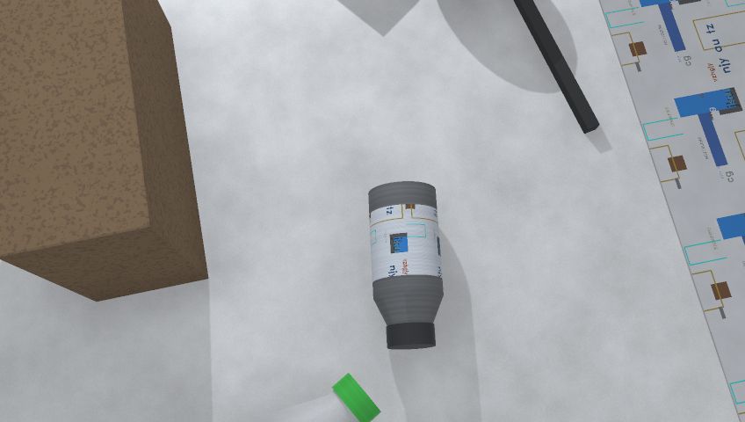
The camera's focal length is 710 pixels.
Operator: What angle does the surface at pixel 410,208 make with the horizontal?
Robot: Approx. 9 degrees.
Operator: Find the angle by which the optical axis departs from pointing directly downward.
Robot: Approx. 17 degrees.
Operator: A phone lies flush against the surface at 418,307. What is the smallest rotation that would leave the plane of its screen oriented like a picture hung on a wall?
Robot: Approx. 61 degrees.
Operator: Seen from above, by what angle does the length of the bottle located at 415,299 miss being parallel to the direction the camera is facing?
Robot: Approx. 3 degrees.
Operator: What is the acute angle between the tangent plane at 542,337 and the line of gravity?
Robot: Approx. 90 degrees.
